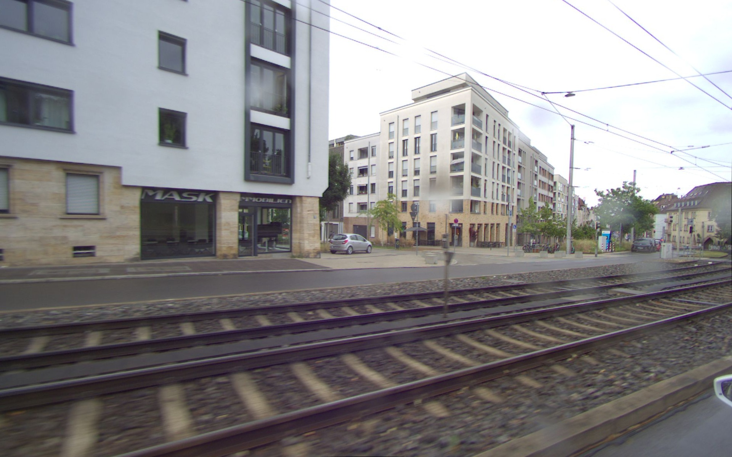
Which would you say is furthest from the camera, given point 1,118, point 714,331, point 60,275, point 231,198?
point 231,198

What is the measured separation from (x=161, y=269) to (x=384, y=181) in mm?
46639

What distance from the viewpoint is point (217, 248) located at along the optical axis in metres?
18.0

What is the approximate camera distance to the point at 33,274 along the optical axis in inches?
439

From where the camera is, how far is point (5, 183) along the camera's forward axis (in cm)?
1298

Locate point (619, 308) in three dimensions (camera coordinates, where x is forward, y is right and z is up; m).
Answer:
(7.83, 5.23, -1.56)

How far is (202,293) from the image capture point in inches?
364

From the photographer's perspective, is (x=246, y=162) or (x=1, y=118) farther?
(x=246, y=162)

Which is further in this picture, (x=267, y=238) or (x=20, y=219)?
(x=267, y=238)

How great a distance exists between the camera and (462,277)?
509 inches

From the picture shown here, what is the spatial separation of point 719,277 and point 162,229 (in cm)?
2691

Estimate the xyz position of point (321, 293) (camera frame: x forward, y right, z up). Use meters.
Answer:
(9.51, -1.20, -1.51)

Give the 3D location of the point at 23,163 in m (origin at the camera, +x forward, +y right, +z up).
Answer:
(13.08, -12.04, 2.26)

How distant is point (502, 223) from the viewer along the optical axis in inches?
2397

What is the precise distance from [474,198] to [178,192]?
41.1m

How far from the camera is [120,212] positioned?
15.1 m

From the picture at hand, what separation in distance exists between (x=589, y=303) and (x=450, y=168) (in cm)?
4210

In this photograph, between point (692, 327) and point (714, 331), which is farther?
point (692, 327)

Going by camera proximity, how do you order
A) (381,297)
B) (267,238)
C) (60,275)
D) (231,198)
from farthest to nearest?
1. (267,238)
2. (231,198)
3. (60,275)
4. (381,297)

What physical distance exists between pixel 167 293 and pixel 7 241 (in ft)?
28.0

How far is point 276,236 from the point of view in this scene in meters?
24.5

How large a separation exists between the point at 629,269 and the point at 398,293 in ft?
41.7

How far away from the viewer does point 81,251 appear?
14.7 meters
